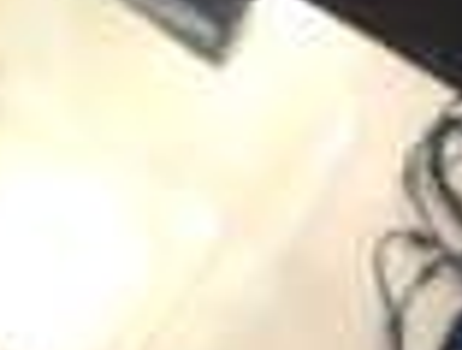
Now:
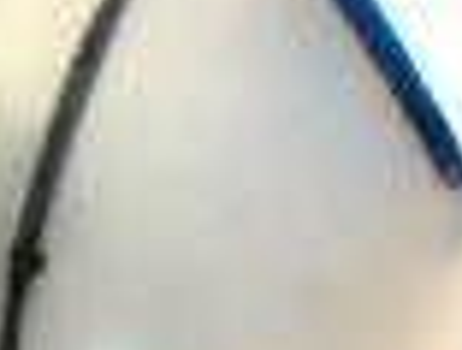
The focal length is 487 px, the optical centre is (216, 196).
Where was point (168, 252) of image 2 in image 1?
out of view
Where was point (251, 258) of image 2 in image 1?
out of view
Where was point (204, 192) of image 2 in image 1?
out of view
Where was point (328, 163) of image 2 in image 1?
out of view
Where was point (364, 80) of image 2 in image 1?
out of view
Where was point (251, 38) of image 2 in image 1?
out of view
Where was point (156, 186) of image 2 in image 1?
out of view
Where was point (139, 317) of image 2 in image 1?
out of view
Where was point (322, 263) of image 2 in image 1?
out of view
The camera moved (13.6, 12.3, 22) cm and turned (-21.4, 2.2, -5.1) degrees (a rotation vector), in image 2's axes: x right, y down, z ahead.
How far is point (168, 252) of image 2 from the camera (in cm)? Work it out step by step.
In image 1: out of view, so can't triangulate
Estimated depth ≈ 17.2 cm
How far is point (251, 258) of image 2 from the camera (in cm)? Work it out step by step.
In image 1: out of view, so can't triangulate
Estimated depth ≈ 18.4 cm
